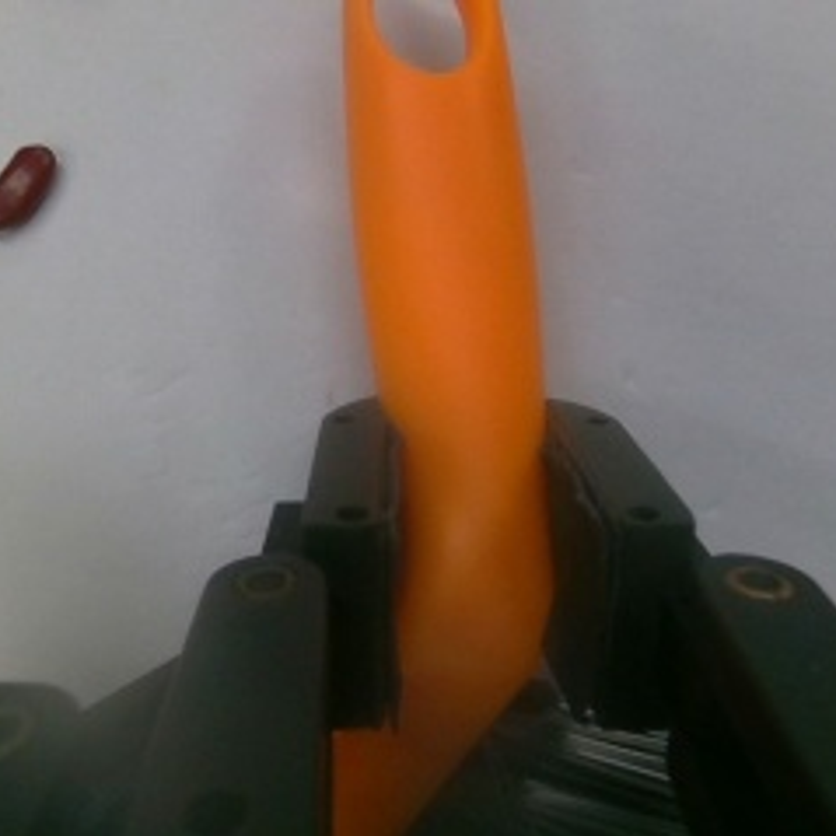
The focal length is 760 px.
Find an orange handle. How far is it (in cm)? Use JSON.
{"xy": [435, 124], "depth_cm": 9.3}
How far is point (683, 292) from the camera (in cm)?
12.0
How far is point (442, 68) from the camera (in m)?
0.13
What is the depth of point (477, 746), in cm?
8.7
